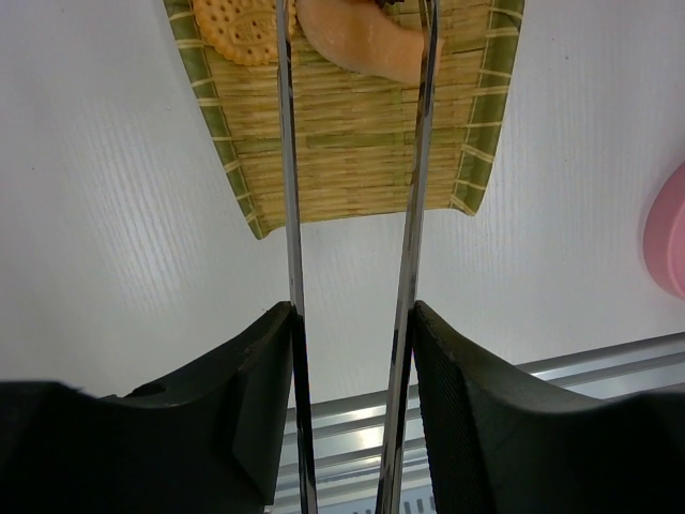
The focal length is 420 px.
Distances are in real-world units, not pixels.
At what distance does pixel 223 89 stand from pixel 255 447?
175 millimetres

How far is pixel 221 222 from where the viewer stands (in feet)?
0.842

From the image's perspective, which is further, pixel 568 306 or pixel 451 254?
pixel 568 306

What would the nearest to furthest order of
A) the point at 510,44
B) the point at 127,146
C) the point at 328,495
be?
the point at 510,44 → the point at 127,146 → the point at 328,495

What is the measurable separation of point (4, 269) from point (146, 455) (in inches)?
11.04

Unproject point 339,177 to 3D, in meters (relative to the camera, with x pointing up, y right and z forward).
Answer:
(0.045, -0.005, 0.232)

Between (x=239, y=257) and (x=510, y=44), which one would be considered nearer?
(x=510, y=44)

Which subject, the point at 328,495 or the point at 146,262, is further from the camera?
the point at 328,495

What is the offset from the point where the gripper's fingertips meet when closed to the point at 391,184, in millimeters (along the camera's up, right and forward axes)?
(60, 23, 88)

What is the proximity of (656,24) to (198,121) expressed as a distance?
0.266 metres

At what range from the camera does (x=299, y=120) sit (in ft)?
0.711

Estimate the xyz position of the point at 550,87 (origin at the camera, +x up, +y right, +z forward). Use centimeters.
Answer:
(10.0, 11.9, 24.3)

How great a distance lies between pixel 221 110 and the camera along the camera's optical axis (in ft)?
0.687

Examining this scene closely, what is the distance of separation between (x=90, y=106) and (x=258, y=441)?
22.0 cm

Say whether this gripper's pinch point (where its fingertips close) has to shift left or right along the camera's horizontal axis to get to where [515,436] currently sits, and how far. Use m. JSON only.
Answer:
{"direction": "right", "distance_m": 0.021}

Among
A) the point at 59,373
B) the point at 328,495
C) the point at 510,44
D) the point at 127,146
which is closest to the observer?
the point at 510,44

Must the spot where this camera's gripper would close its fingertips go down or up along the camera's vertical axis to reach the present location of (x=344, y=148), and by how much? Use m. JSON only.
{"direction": "up", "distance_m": 0.079}

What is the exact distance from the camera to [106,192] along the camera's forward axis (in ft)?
0.805

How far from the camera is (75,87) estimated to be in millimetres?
224

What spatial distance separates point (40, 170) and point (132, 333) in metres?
0.114

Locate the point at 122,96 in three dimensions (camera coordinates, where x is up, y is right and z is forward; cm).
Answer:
(8.8, -12.4, 22.8)

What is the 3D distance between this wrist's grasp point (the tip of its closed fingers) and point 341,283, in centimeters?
12.9

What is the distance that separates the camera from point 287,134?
0.212m

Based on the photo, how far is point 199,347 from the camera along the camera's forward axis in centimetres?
28.7

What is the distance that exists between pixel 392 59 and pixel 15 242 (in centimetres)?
24.7

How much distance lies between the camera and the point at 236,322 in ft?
0.926

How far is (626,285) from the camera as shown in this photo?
11.61 inches
